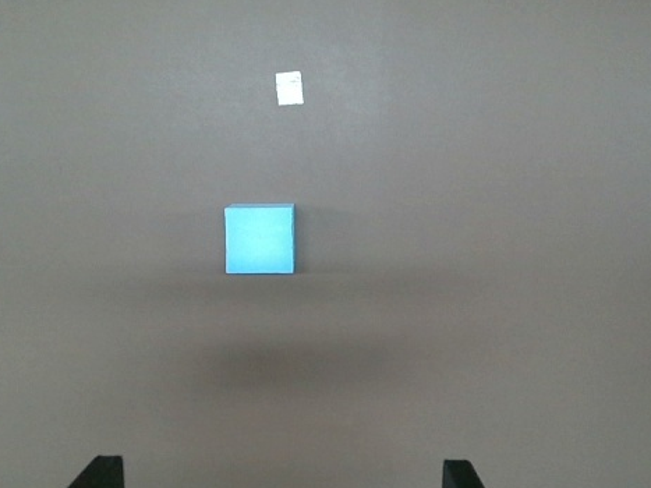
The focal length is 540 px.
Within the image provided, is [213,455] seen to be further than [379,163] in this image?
Yes

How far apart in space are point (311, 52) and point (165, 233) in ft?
0.75

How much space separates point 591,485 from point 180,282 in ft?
1.68

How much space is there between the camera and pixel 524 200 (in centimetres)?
55.1

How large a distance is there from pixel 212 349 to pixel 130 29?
322mm

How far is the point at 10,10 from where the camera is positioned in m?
0.50

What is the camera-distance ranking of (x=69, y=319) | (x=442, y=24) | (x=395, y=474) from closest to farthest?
(x=442, y=24) → (x=69, y=319) → (x=395, y=474)

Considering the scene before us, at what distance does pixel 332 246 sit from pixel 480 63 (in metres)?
0.23

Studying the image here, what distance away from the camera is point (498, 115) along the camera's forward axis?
0.54 m

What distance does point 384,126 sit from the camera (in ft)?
1.75

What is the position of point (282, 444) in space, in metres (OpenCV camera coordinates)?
(-0.048, 0.220, 0.583)

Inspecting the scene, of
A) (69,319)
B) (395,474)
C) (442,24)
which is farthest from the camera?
(395,474)

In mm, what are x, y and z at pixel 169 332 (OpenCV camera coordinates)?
(-163, 93, 559)

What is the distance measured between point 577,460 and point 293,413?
12.82 inches

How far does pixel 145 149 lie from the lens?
1.732 ft

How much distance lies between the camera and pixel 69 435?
573 mm

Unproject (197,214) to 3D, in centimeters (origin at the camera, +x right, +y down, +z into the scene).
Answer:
(-12.8, -3.0, 54.0)

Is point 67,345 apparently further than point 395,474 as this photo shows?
No

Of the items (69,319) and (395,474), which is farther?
(395,474)

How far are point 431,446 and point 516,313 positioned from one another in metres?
0.17

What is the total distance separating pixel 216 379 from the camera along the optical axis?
570mm

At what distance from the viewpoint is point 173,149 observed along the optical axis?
20.83 inches

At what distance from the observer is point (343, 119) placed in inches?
20.88
